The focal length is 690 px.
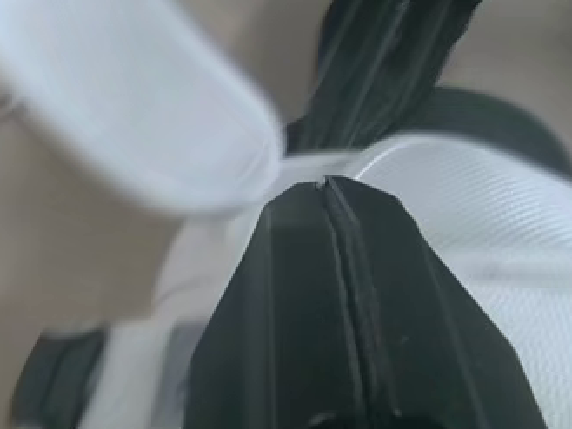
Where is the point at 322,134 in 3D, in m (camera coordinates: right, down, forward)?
(0.008, -0.019, 0.156)

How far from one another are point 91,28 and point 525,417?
0.09 meters

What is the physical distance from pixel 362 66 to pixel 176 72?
0.181ft

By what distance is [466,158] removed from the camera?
129 mm

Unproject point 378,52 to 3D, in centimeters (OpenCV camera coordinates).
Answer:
(2.3, -4.0, 16.7)

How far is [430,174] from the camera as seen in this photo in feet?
0.42

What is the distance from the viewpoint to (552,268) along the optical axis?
10.0 centimetres

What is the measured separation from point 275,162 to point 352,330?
65 millimetres

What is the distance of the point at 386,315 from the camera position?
64 millimetres

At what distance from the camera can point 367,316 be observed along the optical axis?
0.06 m

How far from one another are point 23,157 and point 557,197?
142 mm

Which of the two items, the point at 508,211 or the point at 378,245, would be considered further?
the point at 508,211

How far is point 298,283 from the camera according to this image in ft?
0.22

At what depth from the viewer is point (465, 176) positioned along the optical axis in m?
0.13

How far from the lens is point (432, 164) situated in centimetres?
13.0

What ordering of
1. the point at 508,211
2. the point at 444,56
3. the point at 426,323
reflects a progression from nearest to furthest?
the point at 426,323
the point at 508,211
the point at 444,56

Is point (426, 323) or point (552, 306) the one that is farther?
point (552, 306)

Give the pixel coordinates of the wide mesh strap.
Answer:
(524, 264)
